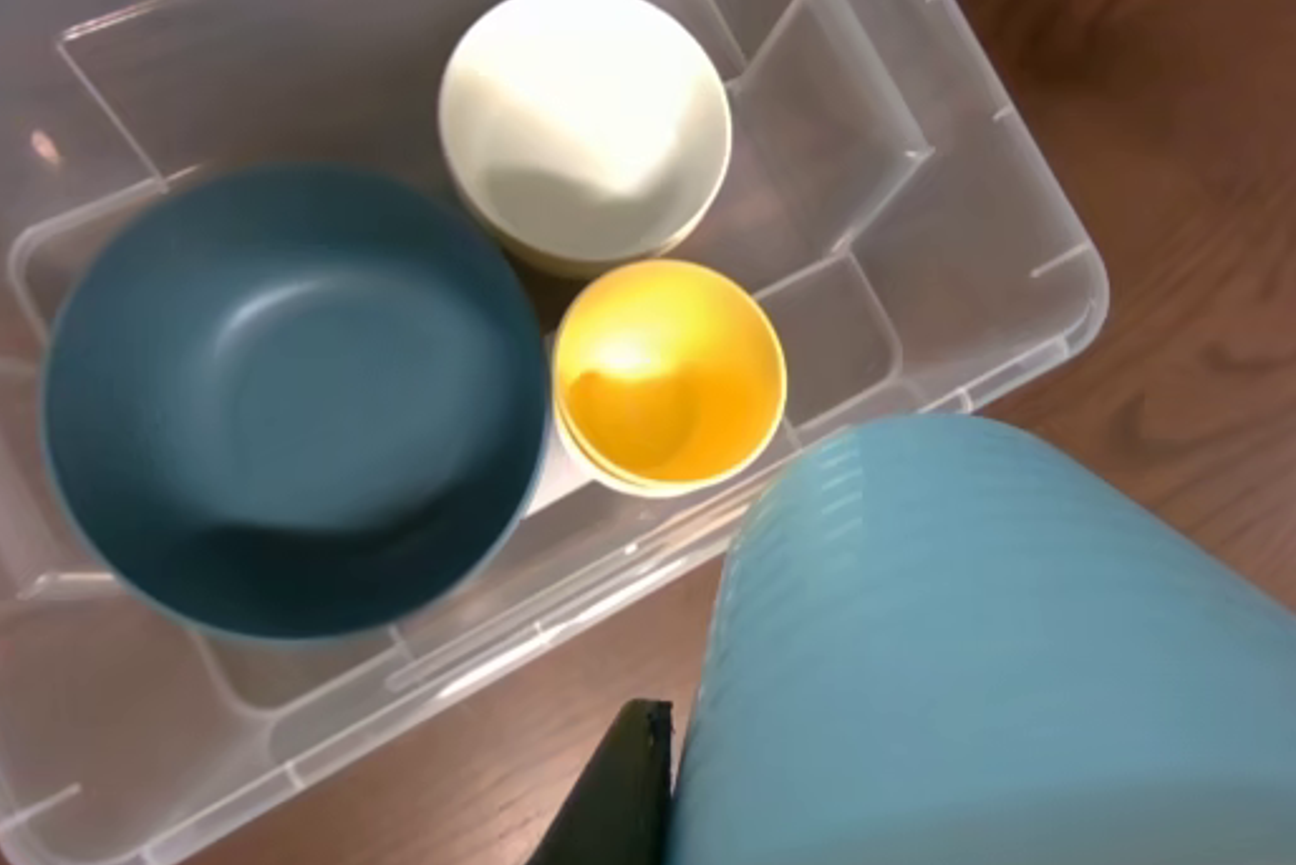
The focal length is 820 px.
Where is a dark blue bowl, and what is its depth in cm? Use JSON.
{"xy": [298, 371], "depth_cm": 34.3}
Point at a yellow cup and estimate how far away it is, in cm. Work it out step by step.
Location: (669, 356)
Edges: (553, 378), (785, 378)
Apparent span = 785 - 553 = 232 px
Actual span ~ 8.0 cm
Distance from the camera = focal length * actual span / apparent span = 820 * 8.0 / 232 = 28.3 cm
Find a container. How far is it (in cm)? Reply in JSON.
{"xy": [46, 107], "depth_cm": 36.8}
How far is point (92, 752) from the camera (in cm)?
26.2
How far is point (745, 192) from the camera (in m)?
0.415
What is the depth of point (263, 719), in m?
0.354
